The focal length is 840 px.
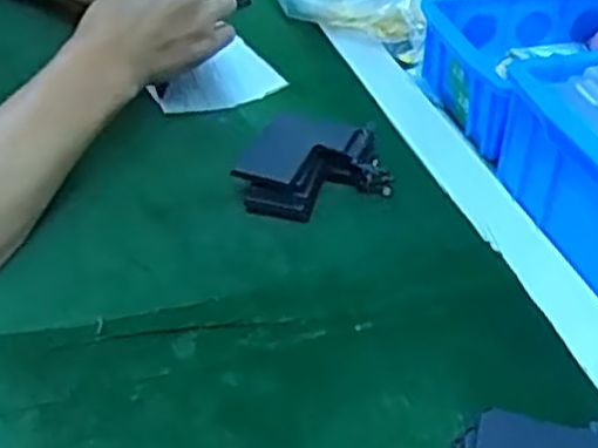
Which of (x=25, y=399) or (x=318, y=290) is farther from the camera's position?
(x=318, y=290)

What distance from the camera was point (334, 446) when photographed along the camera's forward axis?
1.227ft

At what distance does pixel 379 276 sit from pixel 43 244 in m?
0.187

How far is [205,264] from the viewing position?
0.461 metres

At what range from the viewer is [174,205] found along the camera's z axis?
1.667 ft

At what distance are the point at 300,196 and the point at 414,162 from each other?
96 mm

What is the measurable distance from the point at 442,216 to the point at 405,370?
13.4 cm

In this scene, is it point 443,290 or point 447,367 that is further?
point 443,290

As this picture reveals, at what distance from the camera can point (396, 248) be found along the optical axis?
1.572 feet

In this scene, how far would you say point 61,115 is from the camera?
0.473m

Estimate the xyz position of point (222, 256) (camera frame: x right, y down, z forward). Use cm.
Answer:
(-4.3, 1.8, 46.9)

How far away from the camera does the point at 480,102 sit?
561mm

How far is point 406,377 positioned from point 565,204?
0.151 metres

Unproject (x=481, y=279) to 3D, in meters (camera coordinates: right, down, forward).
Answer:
(0.102, 0.031, 0.463)

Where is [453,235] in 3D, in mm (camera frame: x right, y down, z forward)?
(92, 7, 495)

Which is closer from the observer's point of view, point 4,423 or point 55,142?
point 4,423

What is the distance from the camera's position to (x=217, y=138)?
1.868 ft

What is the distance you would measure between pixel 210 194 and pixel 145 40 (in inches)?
4.25

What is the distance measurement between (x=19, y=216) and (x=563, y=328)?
296 millimetres

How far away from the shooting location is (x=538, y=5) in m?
0.644

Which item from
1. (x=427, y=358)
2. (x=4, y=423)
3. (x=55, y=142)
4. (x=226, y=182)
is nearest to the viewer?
(x=4, y=423)

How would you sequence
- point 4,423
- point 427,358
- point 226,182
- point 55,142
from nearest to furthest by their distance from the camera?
point 4,423 → point 427,358 → point 55,142 → point 226,182

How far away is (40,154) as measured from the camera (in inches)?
17.88
